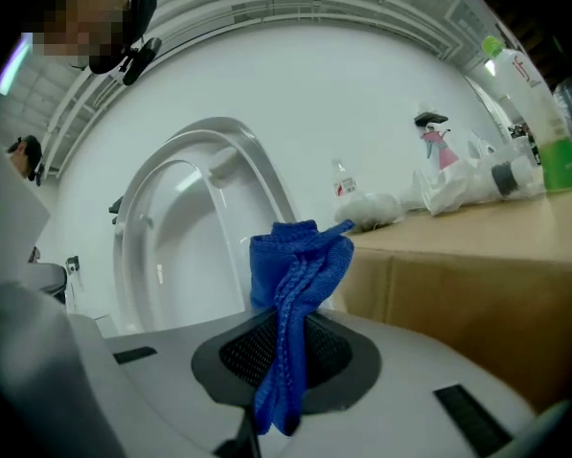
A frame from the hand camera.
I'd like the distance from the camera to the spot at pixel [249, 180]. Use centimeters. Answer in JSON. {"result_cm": 16.2}
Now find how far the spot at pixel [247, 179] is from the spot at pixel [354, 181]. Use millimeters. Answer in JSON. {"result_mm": 393}
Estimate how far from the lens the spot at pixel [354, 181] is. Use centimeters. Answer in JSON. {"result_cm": 43.3}
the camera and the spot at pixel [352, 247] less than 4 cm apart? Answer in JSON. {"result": false}
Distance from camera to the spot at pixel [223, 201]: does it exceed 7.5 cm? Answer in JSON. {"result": true}
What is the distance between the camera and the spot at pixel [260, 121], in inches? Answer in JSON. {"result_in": 22.1}
